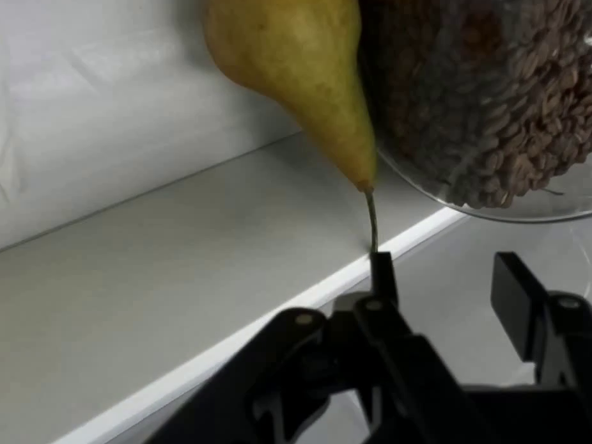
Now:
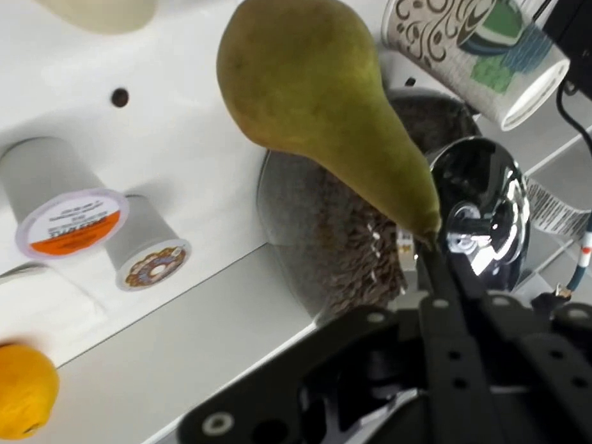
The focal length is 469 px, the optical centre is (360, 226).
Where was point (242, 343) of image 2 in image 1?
[302, 246]
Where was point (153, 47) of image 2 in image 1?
out of view
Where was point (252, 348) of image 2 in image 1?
[320, 254]
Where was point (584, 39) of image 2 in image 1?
out of view
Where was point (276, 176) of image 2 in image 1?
out of view
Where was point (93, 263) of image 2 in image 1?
out of view
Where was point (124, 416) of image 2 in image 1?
[55, 367]
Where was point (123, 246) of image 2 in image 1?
out of view
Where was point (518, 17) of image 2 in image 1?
out of view
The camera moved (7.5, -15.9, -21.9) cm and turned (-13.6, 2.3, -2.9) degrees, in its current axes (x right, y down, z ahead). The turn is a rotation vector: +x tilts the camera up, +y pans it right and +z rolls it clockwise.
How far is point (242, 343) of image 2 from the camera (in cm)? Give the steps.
In image 1: (302, 246)
Lens distortion: small
With the camera's turn undone = (302, 246) rotated by (13.6, -2.3, 2.9) degrees = (283, 130)
Disparity in y = 130 - 343 = -213 px
Pixels from centre = 130 - 226 = -96 px
Depth = (focal length × move down - pixels from centre × move ahead) / disparity = (469 × (-15.9) - (-96) × (-21.9)) / (-213) = (-7457.1 - 2102.4) / (-213) = -9559.5 / (-213) = 44.9 cm
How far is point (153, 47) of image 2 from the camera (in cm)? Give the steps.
In image 1: out of view, so can't triangulate
Estimated depth ≈ 23.3 cm
